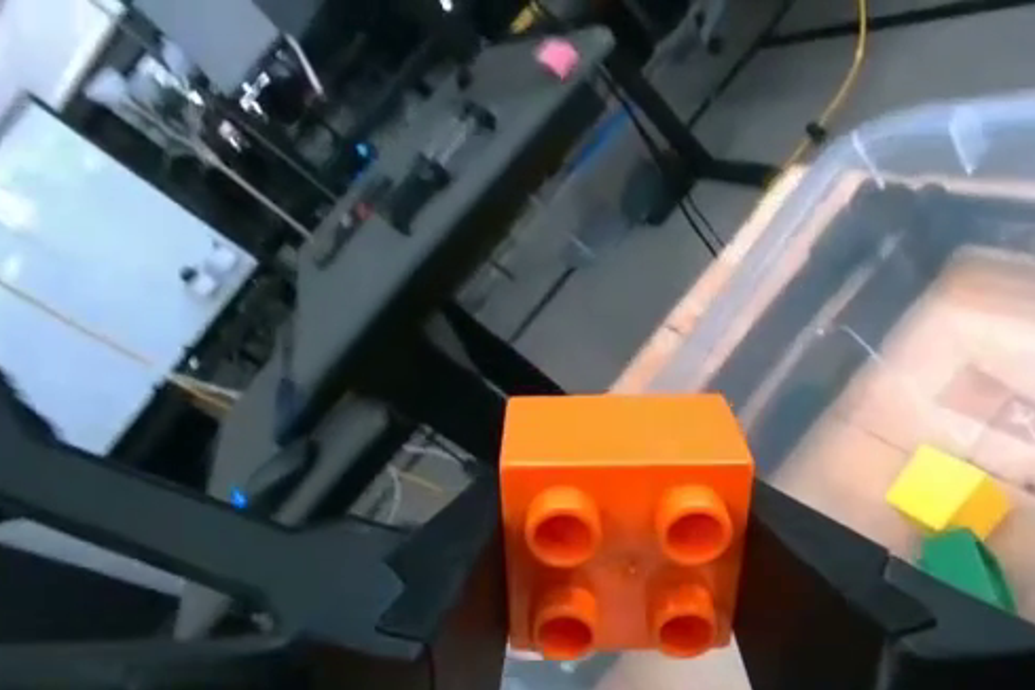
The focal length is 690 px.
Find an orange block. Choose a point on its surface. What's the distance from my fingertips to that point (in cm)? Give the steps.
Where the fingertips would meet: pixel (624, 499), depth ≈ 10.9 cm
Orange block: pixel (625, 466), depth ≈ 8.5 cm
Ahead = object depth - fingertip depth = 8.5 - 10.9 = -2.4 cm
Right of the fingertips ≈ -0.2 cm
Down from the fingertips ≈ -0.8 cm
Distance = sqrt(ahead^2 + right^2 + down^2) = sqrt((-2.4)^2 + (-0.2)^2 + (-0.8)^2) = 2.5 cm
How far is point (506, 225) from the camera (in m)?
0.696
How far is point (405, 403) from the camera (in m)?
0.726
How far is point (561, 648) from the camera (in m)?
0.093
